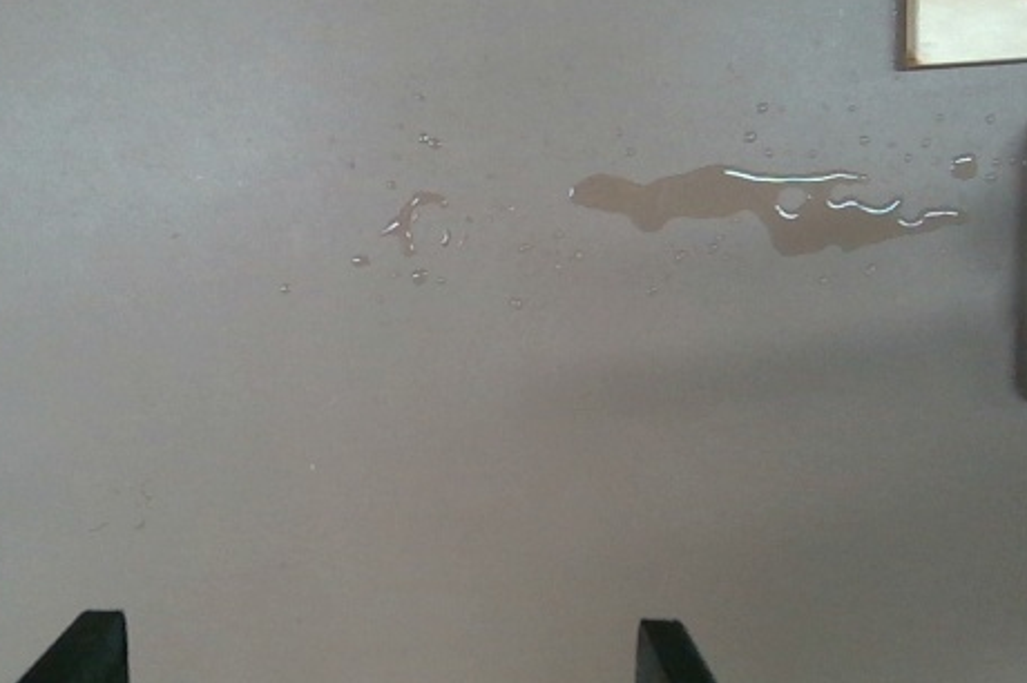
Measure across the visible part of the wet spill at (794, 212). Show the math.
Actual span ~ 27.7 cm
Endpoints: (570, 200), (962, 222)
Span in pixels = sqrt((962 - 570)**2 + (222 - 200)**2) = 393 px
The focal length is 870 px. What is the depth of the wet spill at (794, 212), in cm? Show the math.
Distance from the camera = focal length * actual span / span in pixels = 870 * 27.7 / 393 = 61.3 cm
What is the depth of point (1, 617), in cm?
67.0
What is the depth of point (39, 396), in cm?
63.5
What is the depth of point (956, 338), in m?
0.619
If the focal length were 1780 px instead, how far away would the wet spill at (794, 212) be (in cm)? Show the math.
Distance from the camera = focal length * actual span / span in pixels = 1780 * 27.7 / 393 = 125.5 cm
